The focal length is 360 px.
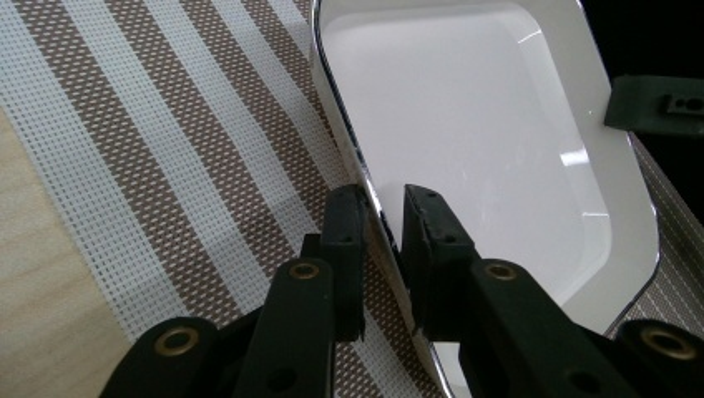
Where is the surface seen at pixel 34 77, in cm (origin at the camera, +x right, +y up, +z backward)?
(-8.9, 3.4, -10.0)

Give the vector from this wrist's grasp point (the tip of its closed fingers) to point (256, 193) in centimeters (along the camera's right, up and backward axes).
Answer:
(-4.0, 0.9, -0.2)

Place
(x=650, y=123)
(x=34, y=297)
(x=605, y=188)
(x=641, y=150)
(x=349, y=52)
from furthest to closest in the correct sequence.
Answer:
(x=641, y=150), (x=605, y=188), (x=650, y=123), (x=349, y=52), (x=34, y=297)

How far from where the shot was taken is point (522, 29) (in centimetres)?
18.0

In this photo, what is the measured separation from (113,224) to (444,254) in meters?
0.085

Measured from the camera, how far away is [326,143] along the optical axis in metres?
0.133

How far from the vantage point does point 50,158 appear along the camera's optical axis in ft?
0.310

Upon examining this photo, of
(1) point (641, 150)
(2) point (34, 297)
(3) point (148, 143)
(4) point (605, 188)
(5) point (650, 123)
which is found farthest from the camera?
(1) point (641, 150)

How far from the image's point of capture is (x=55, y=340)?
8.3 centimetres

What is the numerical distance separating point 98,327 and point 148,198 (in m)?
0.035

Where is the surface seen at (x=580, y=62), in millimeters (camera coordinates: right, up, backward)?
(112, 67, -176)

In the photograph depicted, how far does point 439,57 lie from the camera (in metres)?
0.160

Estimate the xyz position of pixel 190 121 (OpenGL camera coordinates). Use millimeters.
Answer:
(-51, 25, -114)

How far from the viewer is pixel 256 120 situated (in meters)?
0.124

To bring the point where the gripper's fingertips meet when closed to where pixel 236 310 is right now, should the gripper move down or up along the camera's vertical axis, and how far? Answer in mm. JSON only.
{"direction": "down", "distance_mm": 24}

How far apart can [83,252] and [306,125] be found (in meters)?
0.077

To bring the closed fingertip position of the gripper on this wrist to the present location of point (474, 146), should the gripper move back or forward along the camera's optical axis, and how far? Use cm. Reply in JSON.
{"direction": "forward", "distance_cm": 4.2}

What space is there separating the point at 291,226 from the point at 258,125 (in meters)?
0.037

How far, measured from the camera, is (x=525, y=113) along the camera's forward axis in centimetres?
17.4

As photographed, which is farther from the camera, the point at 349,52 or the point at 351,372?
the point at 349,52

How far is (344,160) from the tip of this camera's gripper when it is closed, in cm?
2.7

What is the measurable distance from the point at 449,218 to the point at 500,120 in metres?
0.105

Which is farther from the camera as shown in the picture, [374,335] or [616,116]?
[616,116]

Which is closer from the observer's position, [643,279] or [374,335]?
[374,335]

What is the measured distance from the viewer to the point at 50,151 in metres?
0.095

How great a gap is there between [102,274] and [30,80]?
2.30 inches

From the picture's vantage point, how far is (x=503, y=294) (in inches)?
2.42
